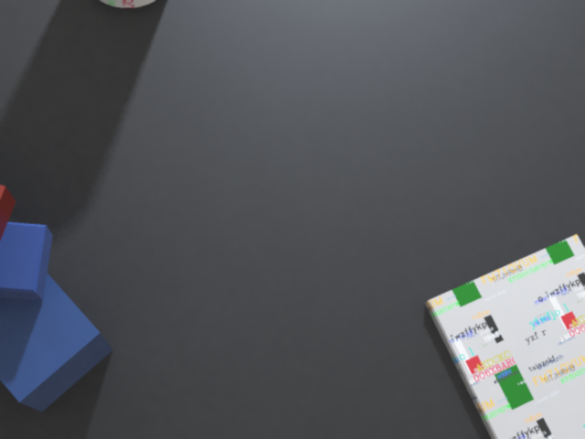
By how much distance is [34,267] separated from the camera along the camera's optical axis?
51.1 centimetres

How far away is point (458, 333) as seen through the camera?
23.96 inches

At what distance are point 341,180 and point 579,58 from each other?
219 millimetres

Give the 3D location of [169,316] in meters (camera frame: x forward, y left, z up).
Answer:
(0.604, 0.085, -0.067)

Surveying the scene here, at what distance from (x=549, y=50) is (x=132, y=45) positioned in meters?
0.324

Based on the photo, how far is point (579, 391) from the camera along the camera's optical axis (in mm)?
604

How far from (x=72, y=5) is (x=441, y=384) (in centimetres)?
39.1

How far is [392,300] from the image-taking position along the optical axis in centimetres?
62.1

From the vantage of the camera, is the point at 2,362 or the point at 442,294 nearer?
the point at 2,362

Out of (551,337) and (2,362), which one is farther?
(551,337)

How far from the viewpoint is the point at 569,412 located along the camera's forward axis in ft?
1.965

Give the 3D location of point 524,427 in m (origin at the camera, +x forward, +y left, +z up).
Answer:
(0.594, -0.157, -0.141)

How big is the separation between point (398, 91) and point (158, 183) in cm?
19.4

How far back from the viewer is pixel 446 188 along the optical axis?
0.649 m

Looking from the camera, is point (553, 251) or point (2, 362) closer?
point (2, 362)

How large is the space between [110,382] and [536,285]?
304 millimetres

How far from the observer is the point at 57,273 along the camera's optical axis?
1.989 feet

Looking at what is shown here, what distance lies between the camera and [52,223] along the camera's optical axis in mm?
616

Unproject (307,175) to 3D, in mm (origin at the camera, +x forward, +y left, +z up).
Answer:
(643, -11, 33)

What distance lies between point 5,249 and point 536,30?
437 millimetres

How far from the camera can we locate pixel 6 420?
22.67 inches
